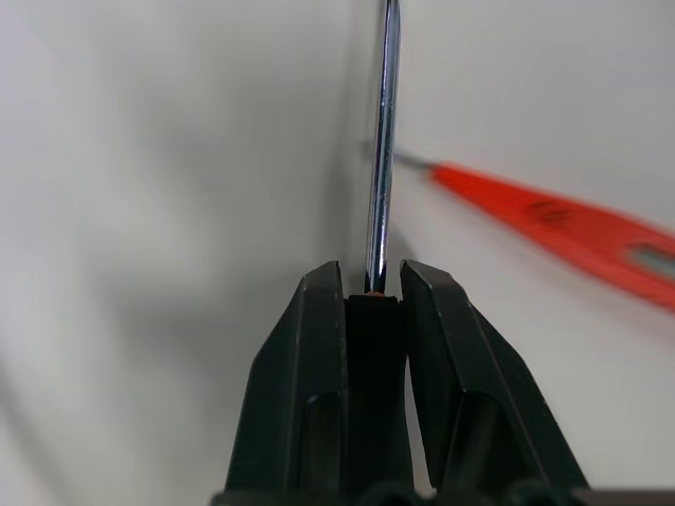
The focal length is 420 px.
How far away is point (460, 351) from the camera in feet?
0.209

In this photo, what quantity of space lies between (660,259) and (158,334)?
12.3 cm

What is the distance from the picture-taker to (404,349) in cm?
8.6

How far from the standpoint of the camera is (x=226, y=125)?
10.8 cm

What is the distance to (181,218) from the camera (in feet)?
0.342

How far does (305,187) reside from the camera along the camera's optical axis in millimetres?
106

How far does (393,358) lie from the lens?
0.085 m

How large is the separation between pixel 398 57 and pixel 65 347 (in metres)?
0.113

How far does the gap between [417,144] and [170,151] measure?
6.4cm

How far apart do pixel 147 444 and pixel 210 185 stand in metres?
0.065

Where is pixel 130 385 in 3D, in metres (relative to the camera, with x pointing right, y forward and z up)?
(-0.050, 0.099, -0.032)

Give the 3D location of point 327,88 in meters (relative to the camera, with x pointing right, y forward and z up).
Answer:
(-0.002, 0.109, 0.044)

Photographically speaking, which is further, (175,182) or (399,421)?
(175,182)

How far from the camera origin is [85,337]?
3.99 inches

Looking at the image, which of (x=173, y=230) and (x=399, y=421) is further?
(x=173, y=230)

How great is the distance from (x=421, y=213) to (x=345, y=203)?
0.019 m

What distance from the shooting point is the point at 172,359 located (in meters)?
0.100

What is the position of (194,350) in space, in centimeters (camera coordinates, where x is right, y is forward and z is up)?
(-3.4, 10.0, -2.3)

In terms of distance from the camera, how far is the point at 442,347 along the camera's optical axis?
66 mm

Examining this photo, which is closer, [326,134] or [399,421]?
[399,421]

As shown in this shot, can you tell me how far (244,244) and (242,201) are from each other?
0.011 m
